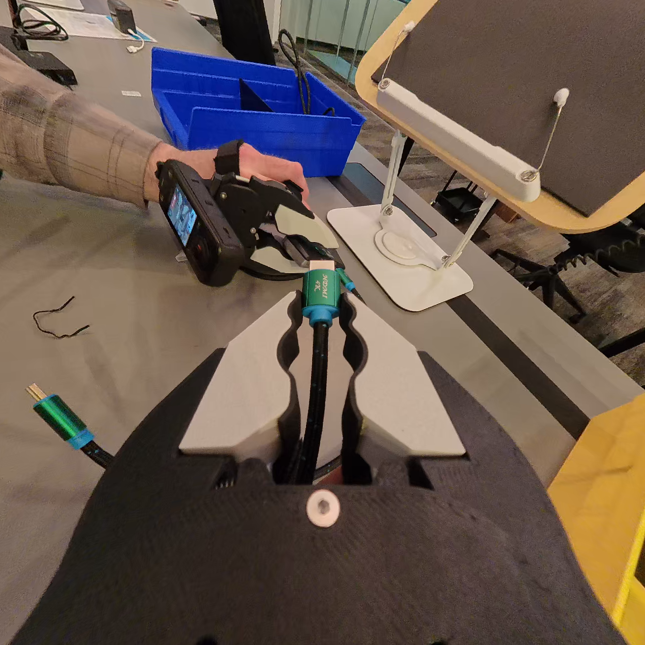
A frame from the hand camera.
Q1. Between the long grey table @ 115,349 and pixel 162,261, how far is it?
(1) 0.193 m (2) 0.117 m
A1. 2

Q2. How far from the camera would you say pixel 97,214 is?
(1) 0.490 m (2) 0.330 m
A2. 2

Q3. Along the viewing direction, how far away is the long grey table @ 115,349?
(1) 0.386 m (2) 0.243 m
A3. 2

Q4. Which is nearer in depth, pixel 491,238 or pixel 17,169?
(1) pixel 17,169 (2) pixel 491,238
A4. 1

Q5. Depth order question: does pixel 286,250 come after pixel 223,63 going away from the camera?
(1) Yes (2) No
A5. 2

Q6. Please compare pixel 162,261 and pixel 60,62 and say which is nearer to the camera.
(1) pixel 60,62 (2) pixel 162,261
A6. 2

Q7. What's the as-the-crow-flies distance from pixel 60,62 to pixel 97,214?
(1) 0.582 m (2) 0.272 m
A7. 1

